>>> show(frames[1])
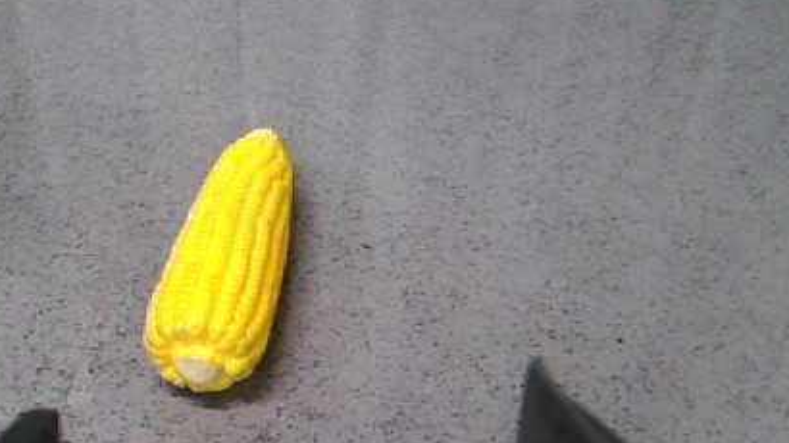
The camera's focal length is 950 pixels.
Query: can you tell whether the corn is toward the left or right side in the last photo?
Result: left
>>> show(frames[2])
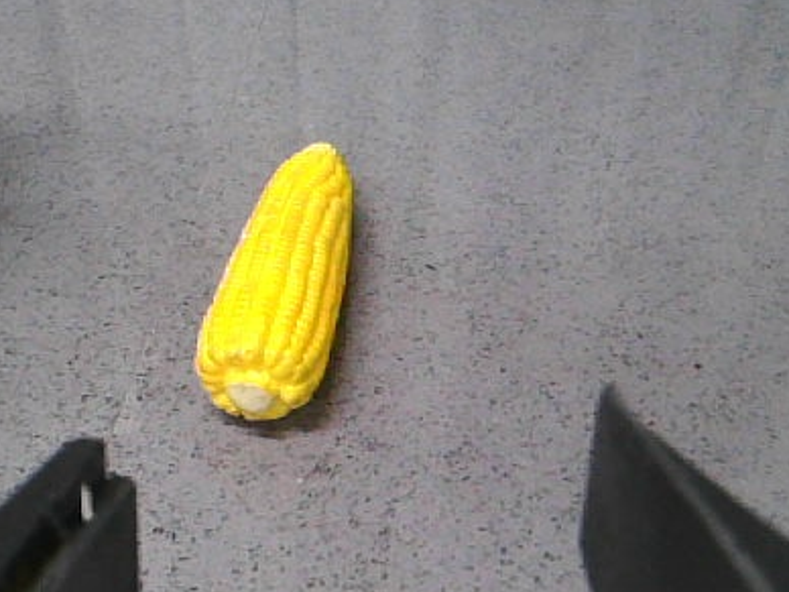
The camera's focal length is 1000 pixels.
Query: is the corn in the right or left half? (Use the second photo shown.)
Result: left
